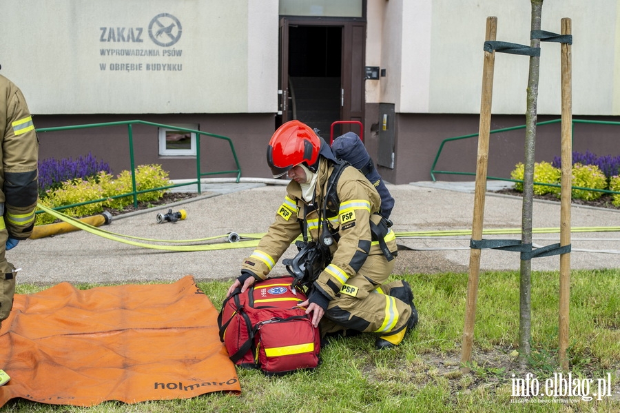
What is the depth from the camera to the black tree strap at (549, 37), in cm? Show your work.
Edges: (530, 34), (572, 39)
Real span across the line of sight ≈ 23.6 cm
Apparent span = sqrt((572 - 530)^2 + (39 - 34)^2) = 42 px
Focal length ≈ 690 px
Depth = focal length * real span / apparent span = 690 * 23.6 / 42 = 387.7 cm
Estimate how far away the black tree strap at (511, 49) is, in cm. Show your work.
Edges: (483, 45), (540, 51)
Real span across the line of sight ≈ 30.9 cm
Apparent span = sqrt((540 - 483)^2 + (51 - 45)^2) = 57 px
Depth = focal length * real span / apparent span = 690 * 30.9 / 57 = 374.1 cm
